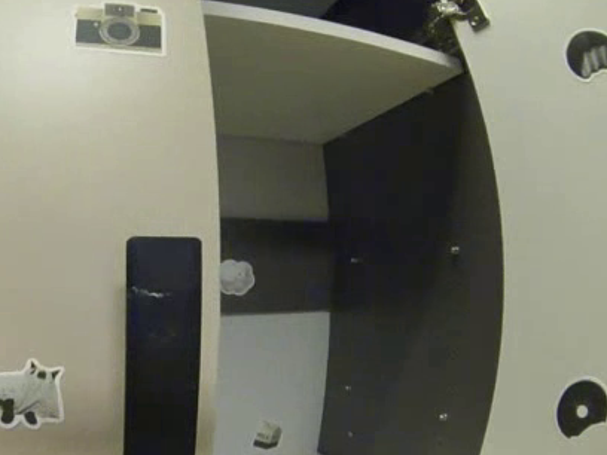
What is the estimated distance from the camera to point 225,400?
1.696 feet

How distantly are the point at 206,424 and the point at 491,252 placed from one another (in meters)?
0.25

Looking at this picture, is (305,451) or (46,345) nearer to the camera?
(46,345)

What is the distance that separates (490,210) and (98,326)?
0.29m

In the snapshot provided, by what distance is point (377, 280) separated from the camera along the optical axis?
0.50 m

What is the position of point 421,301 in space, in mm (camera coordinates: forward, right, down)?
(431, 114, 72)

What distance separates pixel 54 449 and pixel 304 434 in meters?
0.45

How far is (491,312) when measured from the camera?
0.34 metres

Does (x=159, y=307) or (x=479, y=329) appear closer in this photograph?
(x=159, y=307)

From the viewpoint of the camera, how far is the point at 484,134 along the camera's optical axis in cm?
35.1

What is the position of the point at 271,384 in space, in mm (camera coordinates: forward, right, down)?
(545, -28, 209)

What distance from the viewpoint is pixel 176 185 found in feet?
0.70

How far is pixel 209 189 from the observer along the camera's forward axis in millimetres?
223

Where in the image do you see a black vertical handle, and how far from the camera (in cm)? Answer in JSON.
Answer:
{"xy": [164, 382], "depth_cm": 16.7}

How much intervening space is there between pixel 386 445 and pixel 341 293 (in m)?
0.20

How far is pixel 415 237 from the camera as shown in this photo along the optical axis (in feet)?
1.46

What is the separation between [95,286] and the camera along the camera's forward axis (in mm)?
189

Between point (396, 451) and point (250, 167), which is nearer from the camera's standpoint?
point (396, 451)
